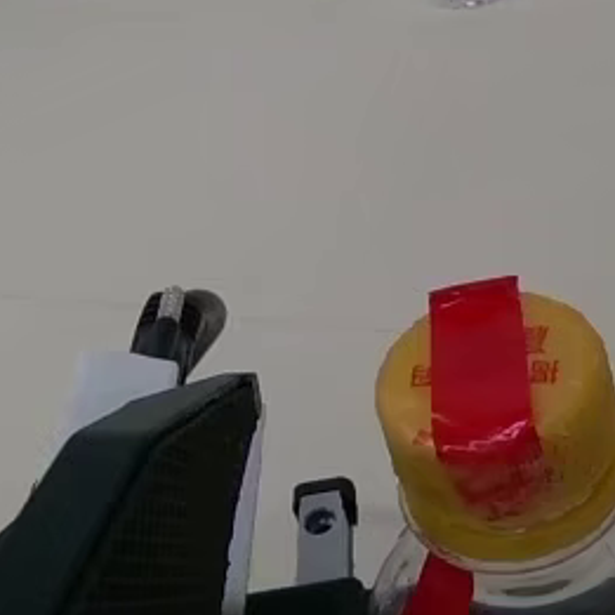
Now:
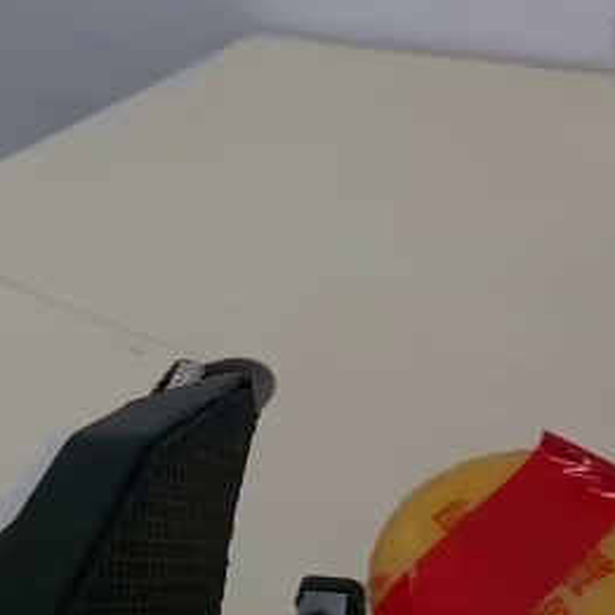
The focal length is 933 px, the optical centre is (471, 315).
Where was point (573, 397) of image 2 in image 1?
[427, 249]
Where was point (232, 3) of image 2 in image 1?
out of view
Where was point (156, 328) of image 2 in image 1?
out of view
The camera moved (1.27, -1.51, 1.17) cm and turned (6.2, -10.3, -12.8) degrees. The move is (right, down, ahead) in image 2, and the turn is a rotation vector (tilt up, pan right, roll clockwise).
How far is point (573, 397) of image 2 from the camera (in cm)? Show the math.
Same point in image 1: (427, 249)
Lens distortion: small
Corrected for the turn = (427, 249) rotated by (-6.2, 10.3, 12.8) degrees = (599, 360)
Shift in y = 360 - 397 = -37 px
Pixels from centre = 360 - 315 = 45 px
Depth = (focal length * move down - pixels from centre * move ahead) / shift = (933 * (-1.51) - 45 * 1.17) / (-37) = (-1408.83 - 52.65) / (-37) = -1461.48 / (-37) = 39.5 cm
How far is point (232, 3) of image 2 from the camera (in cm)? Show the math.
Same point in image 1: out of view, so can't triangulate
Estimated depth: about 87.2 cm
